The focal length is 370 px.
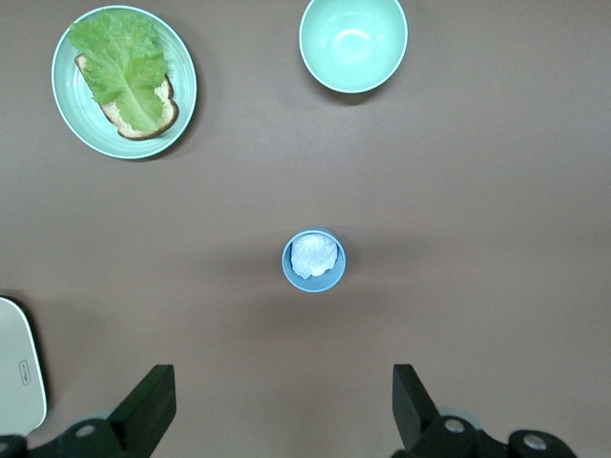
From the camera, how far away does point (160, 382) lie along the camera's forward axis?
0.136 meters

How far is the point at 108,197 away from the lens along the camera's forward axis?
554 millimetres

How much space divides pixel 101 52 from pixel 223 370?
19.60 inches

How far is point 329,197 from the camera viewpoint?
21.53 inches

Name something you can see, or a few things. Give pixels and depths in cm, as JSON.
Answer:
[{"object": "mint-green bowl", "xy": [353, 42], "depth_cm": 50.2}]

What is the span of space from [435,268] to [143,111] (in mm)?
472

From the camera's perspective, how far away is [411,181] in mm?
540

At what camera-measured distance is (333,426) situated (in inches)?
24.03

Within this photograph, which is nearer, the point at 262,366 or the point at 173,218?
the point at 173,218

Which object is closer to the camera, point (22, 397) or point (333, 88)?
point (333, 88)

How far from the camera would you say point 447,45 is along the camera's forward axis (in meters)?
0.507

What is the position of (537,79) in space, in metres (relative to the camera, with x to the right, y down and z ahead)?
(0.319, -0.214, 0.511)

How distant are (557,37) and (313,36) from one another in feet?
1.094

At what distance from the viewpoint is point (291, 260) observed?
547mm

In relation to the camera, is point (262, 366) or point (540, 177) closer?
point (540, 177)

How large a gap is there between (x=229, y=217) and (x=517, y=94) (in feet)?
1.470

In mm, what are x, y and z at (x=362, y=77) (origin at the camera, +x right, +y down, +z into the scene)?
(73, -211, 500)

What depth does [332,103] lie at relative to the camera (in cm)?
52.4
